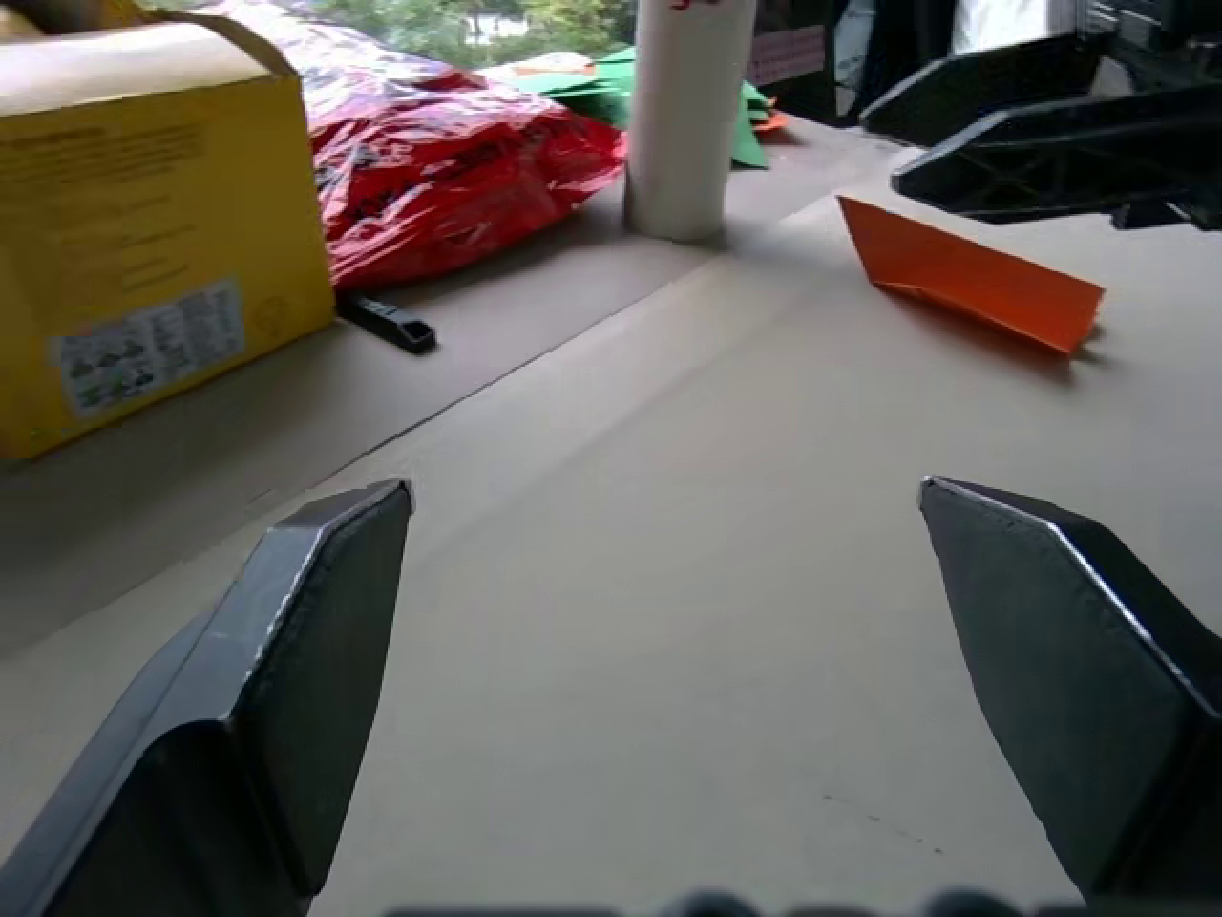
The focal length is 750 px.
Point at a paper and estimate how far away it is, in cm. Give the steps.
Location: (913, 258)
Edges: (853, 238), (1092, 323)
Size in the image = √((1092 - 853)² + (323 - 238)²) = 254 px
True size ≈ 12.5 cm
Depth = focal length × true size / size in the image = 750 × 12.5 / 254 = 36.9 cm
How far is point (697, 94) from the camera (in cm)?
41.2
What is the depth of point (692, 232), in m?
0.464
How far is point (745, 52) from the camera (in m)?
0.413
